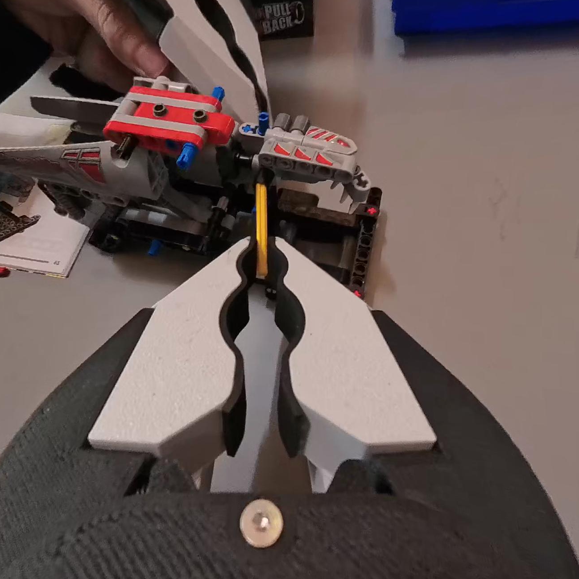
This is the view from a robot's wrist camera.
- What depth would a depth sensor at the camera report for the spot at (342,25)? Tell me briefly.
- I'd estimate 28.3 cm.
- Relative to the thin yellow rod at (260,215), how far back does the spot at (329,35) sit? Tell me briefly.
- It's 13.7 cm deeper.
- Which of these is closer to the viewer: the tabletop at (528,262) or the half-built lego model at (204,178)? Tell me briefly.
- The half-built lego model, by the look of it.
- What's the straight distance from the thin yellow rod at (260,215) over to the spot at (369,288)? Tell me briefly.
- Approximately 8.0 cm.
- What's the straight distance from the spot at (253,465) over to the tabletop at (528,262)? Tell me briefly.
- Approximately 16.9 cm.
